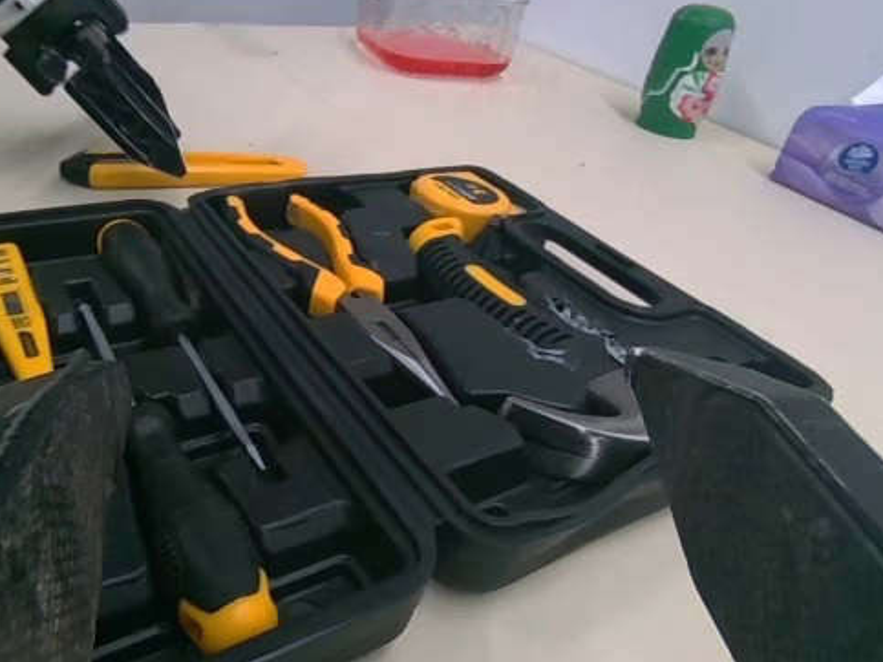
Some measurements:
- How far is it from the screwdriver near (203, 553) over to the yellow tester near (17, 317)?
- Somewhere around 13.0 centimeters.
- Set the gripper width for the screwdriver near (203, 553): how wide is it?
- About 2.3 centimeters across.
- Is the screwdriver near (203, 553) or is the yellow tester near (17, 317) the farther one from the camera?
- The more distant is the yellow tester.
